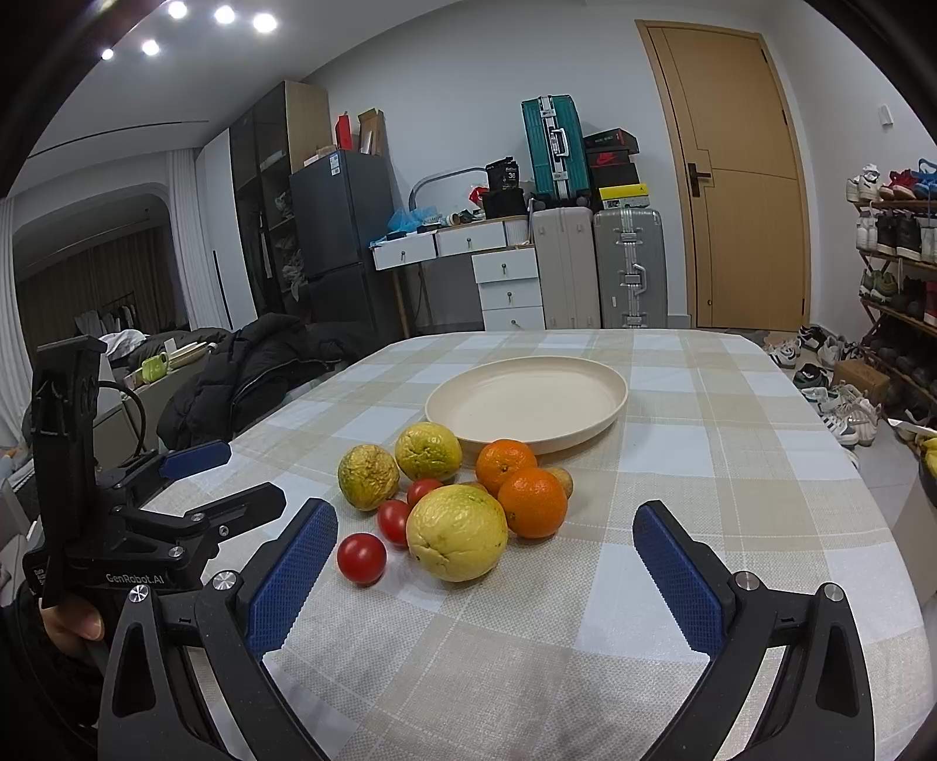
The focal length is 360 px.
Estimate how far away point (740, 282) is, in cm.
229.1
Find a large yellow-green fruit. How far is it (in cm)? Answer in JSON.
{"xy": [457, 530], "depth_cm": 17.5}
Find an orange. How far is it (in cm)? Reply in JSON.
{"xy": [532, 497], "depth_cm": 20.4}
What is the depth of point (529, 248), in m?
2.098
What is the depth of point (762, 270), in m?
2.153
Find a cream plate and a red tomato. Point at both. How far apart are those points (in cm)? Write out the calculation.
Cream plate: at (544, 403), depth: about 38.7 cm
Red tomato: at (362, 553), depth: about 18.9 cm
Offset in the image plane: about 16.3 cm
Depth offset = 38.7 - 18.9 = 19.8 cm
Distance = sqrt(offset in the image plane^2 + depth offset^2) = sqrt(16.3^2 + 19.8^2) = 25.6 cm
